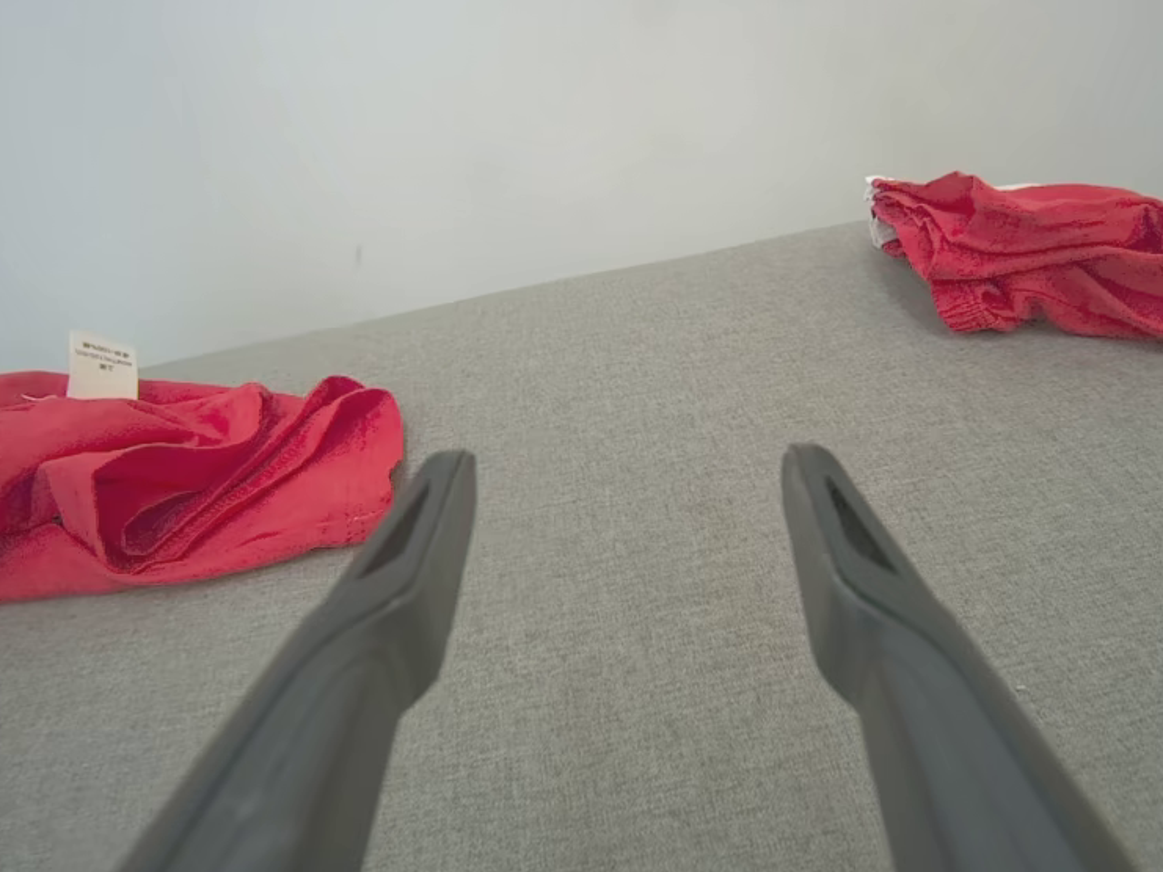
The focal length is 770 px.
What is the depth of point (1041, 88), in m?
0.623
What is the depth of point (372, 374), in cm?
39.0
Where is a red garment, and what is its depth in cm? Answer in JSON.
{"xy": [1083, 254], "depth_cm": 30.3}
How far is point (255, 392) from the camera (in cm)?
32.7
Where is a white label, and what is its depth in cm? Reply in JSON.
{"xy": [99, 356], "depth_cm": 31.3}
